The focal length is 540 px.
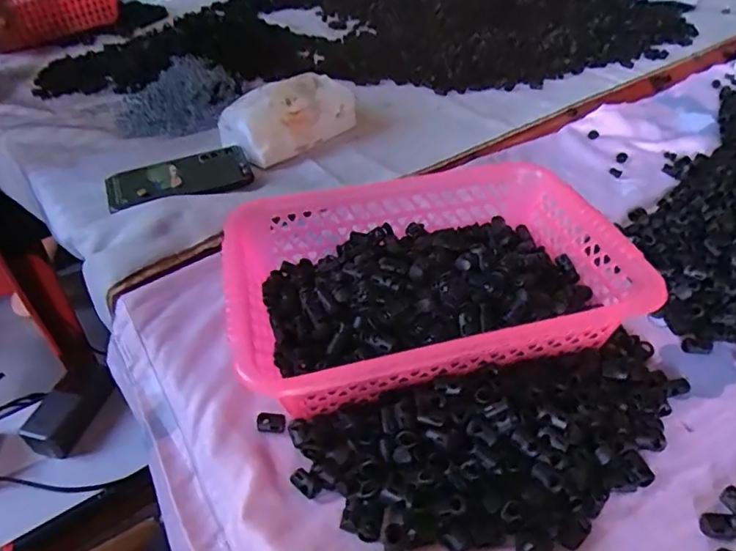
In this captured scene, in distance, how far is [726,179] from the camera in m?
0.559

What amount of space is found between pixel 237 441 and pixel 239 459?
0.048ft

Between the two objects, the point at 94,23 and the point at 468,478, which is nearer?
the point at 468,478

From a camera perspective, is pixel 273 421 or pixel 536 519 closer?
pixel 536 519

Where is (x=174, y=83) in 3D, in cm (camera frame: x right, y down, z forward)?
(-27.9, -27.7, 78.4)

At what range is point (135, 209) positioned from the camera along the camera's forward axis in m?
0.560

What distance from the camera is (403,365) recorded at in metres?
0.344

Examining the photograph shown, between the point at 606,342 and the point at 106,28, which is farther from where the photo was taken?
the point at 106,28

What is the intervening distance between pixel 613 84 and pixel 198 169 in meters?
0.672

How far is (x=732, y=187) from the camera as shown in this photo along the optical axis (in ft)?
1.764

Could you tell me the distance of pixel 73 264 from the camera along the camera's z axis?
3.981ft

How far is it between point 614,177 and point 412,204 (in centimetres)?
29.1

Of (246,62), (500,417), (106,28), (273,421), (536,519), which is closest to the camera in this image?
(536,519)

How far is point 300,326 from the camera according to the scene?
16.03 inches

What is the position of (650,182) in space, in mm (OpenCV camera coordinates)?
(330, -109, 635)

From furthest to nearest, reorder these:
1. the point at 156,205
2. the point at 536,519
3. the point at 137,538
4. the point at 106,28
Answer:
1. the point at 106,28
2. the point at 137,538
3. the point at 156,205
4. the point at 536,519

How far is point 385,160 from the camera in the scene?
701 millimetres

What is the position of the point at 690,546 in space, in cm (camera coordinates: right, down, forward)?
(18.9, 15.9, 31.9)

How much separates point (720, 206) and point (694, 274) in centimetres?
8.5

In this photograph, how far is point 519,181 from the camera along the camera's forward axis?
0.515 m

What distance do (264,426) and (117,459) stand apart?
1.464ft

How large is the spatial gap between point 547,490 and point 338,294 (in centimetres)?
19.5

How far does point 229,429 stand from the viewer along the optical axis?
15.31 inches
